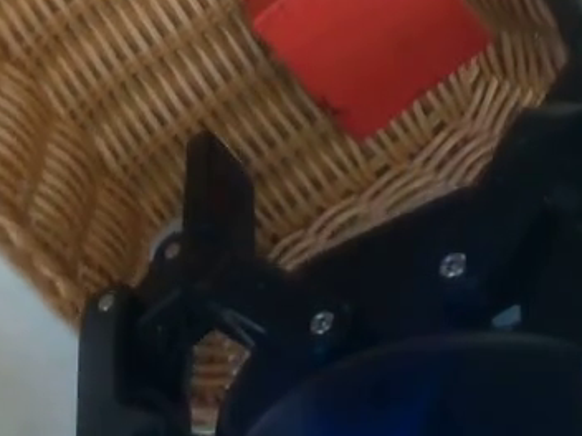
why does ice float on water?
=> ice is less dense than liquid water because water expands when it freezes.
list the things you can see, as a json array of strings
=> ["wicker basket", "red block", "black robot gripper", "screws"]
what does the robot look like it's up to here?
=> picking or placing a red block in a basket
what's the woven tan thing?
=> a wicker basket
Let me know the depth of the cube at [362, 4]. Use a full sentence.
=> The cube at [362, 4] is at a depth of 27.5 centimeters.
